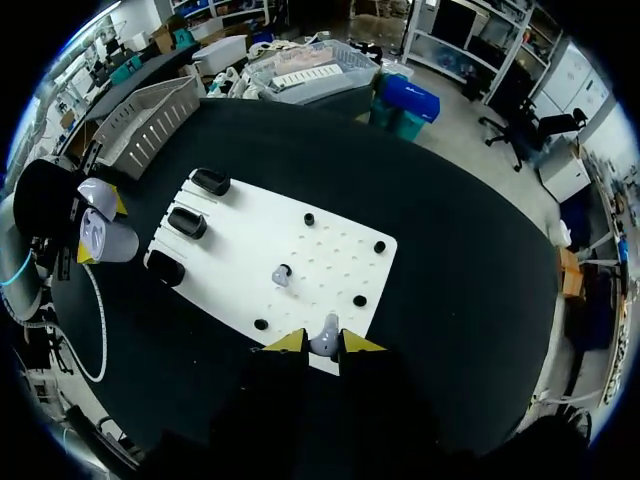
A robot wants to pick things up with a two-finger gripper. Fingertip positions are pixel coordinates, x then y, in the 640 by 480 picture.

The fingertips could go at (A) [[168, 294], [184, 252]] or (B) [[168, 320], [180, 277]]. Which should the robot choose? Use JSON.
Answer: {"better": "A", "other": "finger_hits_object"}

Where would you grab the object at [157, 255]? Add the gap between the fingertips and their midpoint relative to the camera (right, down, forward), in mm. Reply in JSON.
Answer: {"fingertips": [[162, 287], [178, 250]], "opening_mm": 52, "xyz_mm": [-187, 22, 206]}

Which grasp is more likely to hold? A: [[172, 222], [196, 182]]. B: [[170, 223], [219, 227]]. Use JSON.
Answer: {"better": "B", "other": "finger_hits_object"}

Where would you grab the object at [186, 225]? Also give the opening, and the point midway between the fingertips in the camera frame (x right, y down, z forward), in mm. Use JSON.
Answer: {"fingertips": [[182, 244], [202, 209]], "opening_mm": 49, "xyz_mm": [-161, -30, 220]}

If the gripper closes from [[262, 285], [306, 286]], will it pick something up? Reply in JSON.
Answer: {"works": true}

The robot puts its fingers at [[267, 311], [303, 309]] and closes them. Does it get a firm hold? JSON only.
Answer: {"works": false, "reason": "misses"}

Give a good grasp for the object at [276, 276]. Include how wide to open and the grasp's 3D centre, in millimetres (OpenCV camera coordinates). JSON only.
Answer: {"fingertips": [[266, 281], [301, 278]], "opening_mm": 35, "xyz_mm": [-40, 28, 204]}

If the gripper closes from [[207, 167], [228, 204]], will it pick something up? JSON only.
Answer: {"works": true}

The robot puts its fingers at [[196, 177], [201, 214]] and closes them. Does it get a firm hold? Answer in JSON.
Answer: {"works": false, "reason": "slips"}

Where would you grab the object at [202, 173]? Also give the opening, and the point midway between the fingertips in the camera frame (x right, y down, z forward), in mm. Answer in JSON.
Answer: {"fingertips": [[212, 168], [219, 204]], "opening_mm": 67, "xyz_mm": [-140, -85, 237]}

